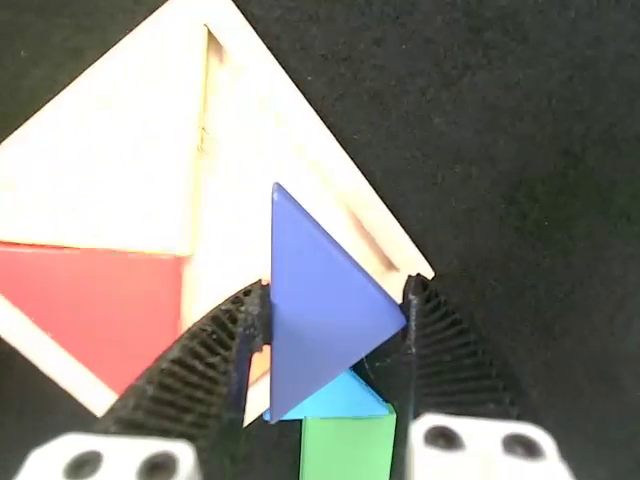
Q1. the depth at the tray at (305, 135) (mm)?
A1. 149

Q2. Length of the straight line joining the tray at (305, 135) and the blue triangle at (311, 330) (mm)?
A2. 63

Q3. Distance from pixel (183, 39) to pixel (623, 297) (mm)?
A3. 193

